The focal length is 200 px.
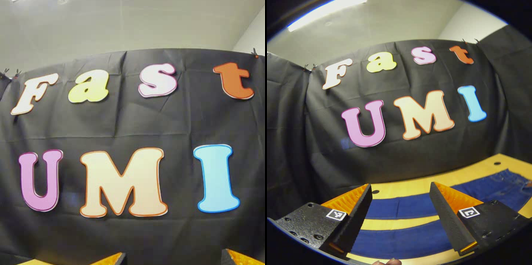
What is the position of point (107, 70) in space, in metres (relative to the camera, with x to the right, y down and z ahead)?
(-0.138, -0.358, 0.917)

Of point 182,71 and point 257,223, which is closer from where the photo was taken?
point 257,223

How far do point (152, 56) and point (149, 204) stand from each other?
80.0 cm

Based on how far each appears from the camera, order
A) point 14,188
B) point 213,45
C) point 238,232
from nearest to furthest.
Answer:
point 238,232 < point 14,188 < point 213,45

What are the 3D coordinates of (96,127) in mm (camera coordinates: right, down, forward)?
(-151, -29, 794)

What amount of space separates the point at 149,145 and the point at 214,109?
322 mm

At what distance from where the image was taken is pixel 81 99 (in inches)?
33.80

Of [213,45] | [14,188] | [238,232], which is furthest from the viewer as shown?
[213,45]

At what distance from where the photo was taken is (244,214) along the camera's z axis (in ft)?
1.83

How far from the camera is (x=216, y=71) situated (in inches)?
32.50

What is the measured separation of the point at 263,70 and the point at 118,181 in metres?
0.94

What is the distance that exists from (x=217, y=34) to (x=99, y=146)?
68.64 inches

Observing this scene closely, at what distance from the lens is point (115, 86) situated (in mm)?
864

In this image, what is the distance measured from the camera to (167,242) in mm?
575

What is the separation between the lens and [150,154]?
0.70 m

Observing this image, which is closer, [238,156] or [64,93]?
[238,156]

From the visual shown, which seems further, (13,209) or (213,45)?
(213,45)

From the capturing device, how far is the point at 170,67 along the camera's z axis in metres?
0.87

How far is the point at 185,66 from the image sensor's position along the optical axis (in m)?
0.87

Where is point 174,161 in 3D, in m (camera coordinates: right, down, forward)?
(0.155, 0.120, 0.687)

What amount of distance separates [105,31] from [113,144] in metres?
1.66

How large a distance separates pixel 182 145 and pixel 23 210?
2.611ft

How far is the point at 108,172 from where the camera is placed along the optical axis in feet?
2.32
